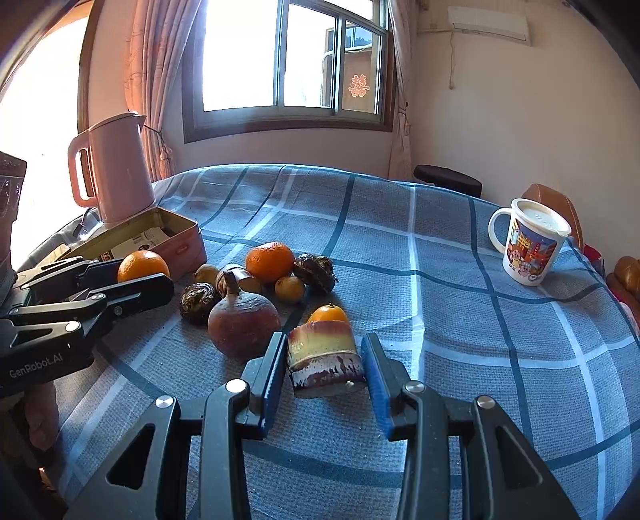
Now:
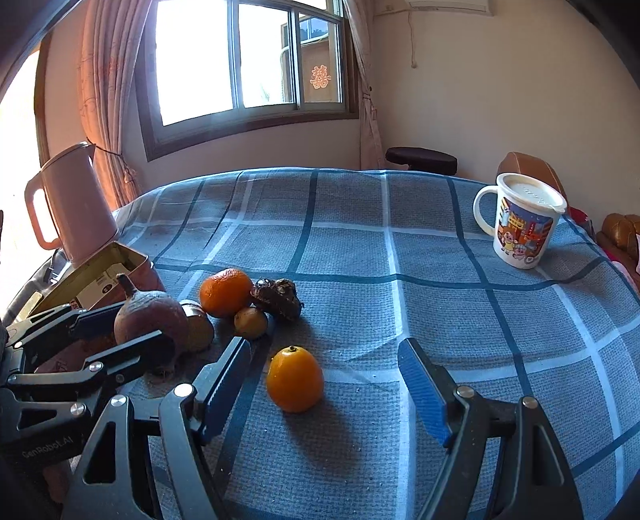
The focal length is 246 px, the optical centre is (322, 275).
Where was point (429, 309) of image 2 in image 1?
[441, 302]
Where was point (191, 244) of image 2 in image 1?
[231, 221]
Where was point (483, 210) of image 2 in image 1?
[497, 229]
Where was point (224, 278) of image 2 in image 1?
[272, 248]
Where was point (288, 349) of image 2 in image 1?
[327, 306]
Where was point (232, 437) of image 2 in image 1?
hidden
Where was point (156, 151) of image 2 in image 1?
[193, 135]
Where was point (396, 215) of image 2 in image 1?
[420, 224]
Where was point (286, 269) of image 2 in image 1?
[320, 253]
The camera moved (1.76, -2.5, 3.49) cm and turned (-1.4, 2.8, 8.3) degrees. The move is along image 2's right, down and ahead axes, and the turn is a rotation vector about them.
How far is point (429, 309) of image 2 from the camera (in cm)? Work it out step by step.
Match in image 1: (441, 302)
Lens distortion: too large to triangulate
Depth ≈ 19.5 cm
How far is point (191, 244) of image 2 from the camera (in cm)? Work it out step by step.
Match in image 1: (231, 221)
Lens distortion: too large to triangulate
Depth ≈ 31.3 cm
